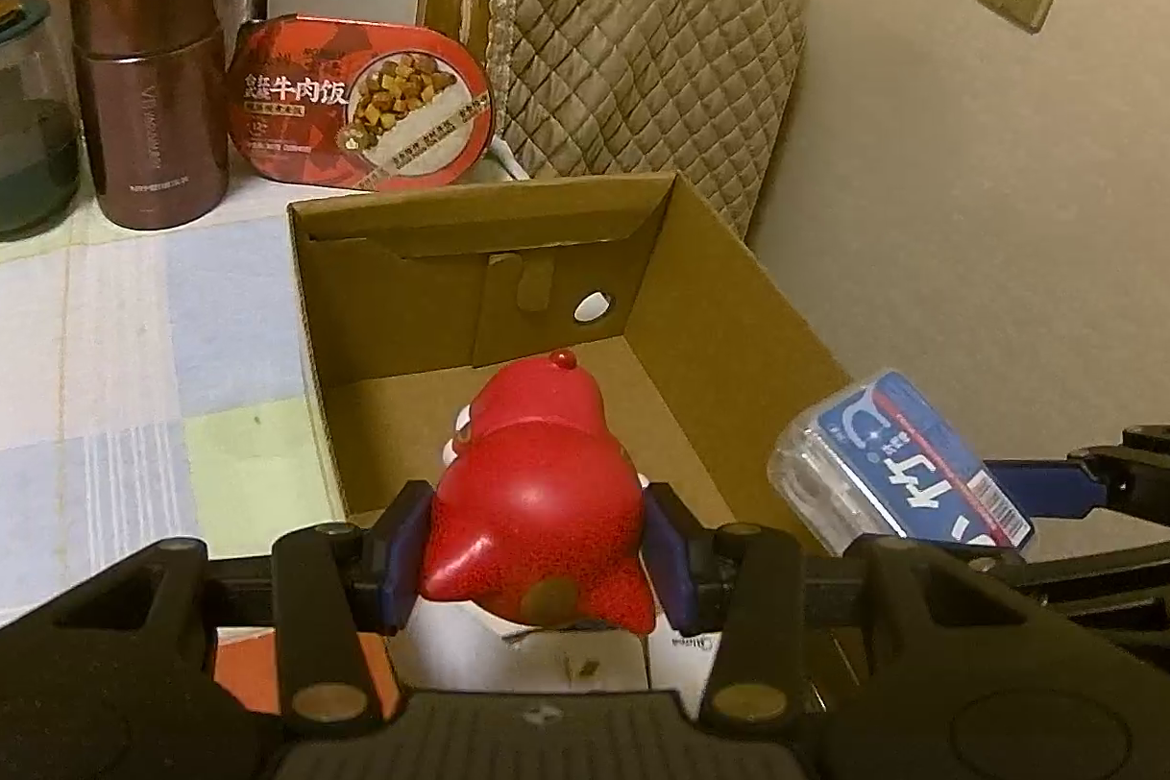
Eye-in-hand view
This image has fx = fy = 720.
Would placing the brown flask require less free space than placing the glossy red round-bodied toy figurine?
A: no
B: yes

A

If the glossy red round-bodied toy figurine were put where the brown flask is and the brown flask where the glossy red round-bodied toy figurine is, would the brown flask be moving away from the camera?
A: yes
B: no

B

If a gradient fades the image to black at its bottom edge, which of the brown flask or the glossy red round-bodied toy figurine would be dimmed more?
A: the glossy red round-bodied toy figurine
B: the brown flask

A

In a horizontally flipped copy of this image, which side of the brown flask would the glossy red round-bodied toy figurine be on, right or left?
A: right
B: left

B

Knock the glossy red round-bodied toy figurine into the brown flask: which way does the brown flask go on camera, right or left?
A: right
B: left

B

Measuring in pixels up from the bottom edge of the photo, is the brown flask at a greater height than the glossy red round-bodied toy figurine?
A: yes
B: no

A

